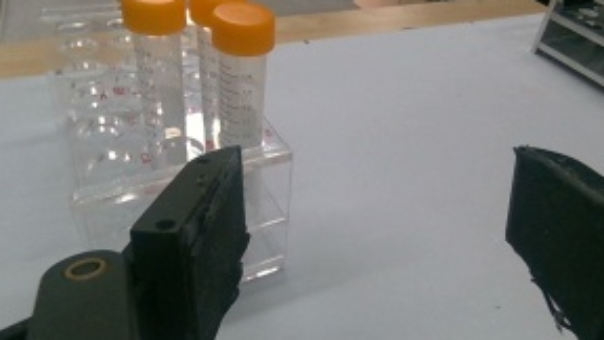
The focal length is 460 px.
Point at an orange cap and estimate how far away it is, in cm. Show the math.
Location: (154, 5)
Opposite edges: (122, 9), (185, 9)
Size in the image = 185 - 122 = 63 px
Actual size ≈ 2.0 cm
Distance = focal length × actual size / size in the image = 460 × 2.0 / 63 = 14.6 cm
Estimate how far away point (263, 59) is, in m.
0.156
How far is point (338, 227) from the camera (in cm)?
24.7
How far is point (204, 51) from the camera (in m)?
0.173
